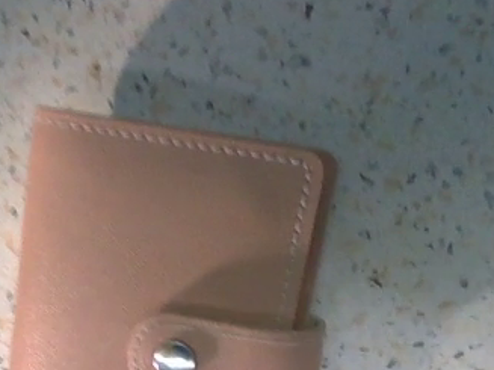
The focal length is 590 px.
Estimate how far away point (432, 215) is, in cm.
14.4
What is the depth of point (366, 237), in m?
0.149
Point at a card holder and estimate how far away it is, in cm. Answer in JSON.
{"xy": [166, 345], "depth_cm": 14.1}
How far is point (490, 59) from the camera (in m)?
0.135
